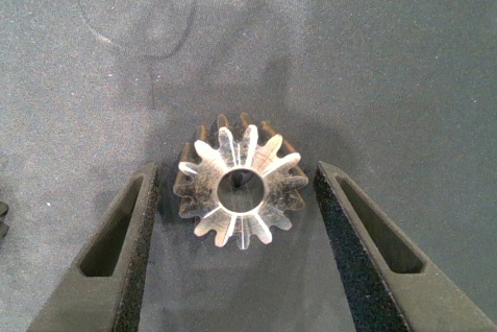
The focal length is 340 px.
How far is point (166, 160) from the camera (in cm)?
12.8
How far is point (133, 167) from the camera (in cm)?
13.0
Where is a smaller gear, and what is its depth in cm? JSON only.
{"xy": [238, 183], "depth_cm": 11.7}
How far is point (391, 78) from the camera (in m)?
0.12
